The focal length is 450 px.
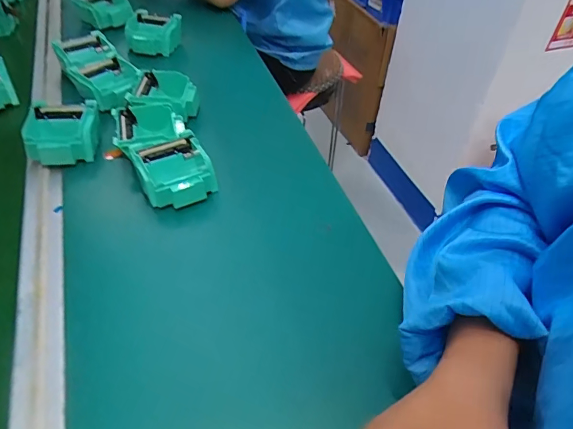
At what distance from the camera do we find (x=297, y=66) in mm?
1008

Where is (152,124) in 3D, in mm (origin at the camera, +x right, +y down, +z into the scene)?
(-168, -113, 559)

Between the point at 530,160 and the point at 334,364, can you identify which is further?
the point at 334,364

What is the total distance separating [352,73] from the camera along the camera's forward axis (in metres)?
1.24

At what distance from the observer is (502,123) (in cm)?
38.9

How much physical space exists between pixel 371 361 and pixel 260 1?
2.198ft

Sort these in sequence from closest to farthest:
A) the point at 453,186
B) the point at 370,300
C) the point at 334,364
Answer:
1. the point at 453,186
2. the point at 370,300
3. the point at 334,364

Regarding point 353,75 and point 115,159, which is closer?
point 115,159

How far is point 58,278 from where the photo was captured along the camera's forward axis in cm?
41.9

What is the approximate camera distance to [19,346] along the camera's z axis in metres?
0.36

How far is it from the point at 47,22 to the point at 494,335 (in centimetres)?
84.1

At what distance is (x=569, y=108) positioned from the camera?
0.934 ft

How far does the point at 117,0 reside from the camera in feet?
2.54

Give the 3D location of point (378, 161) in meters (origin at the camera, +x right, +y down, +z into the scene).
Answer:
(0.318, -0.183, 1.537)

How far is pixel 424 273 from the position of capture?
37.5 cm

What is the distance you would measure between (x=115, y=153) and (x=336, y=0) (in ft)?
4.10

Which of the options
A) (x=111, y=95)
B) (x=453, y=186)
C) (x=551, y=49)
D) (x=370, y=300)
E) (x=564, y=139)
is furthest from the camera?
(x=551, y=49)

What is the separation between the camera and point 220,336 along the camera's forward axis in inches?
28.08

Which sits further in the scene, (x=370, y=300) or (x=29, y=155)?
(x=370, y=300)

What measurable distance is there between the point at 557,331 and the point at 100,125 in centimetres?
52.2

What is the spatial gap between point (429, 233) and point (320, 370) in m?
0.42

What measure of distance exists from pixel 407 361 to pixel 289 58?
79.1 cm

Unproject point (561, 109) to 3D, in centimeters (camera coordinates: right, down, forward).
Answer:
(18.0, -6.9, 29.2)
